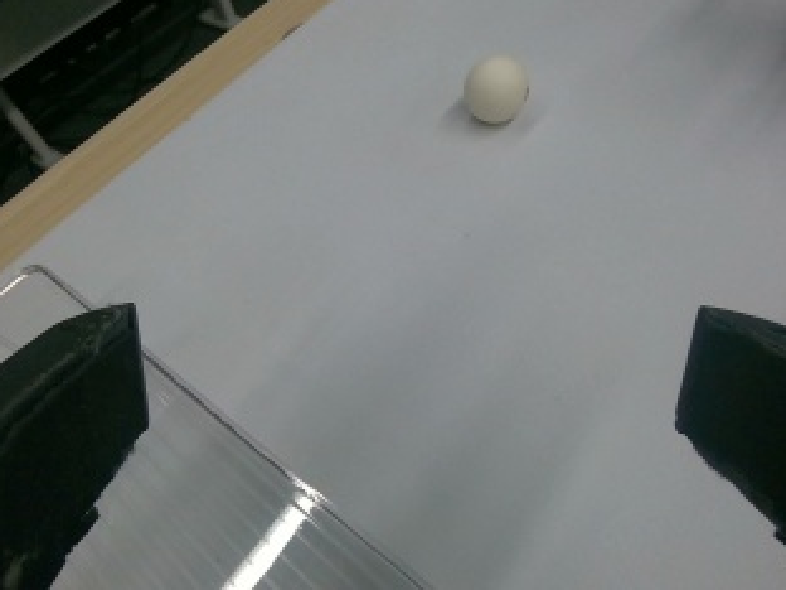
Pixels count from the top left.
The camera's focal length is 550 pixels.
width of the white ball in scene: 4 cm.
the white ball distance to camera: 33 cm.
